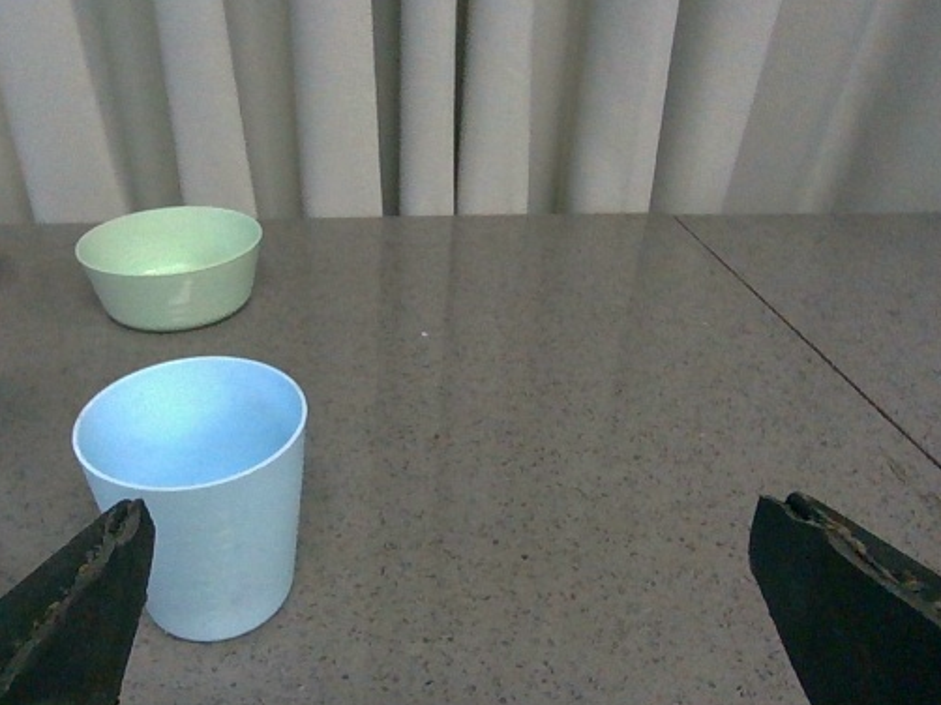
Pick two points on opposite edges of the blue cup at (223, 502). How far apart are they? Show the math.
Real size ≈ 10.0 cm
Edges: (163, 365), (273, 613)
Size in pixels = √((273 − 163)² + (613 − 365)²) = 271 px
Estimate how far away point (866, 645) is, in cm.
8.0
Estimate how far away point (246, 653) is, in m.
0.267
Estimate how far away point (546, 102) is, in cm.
62.3
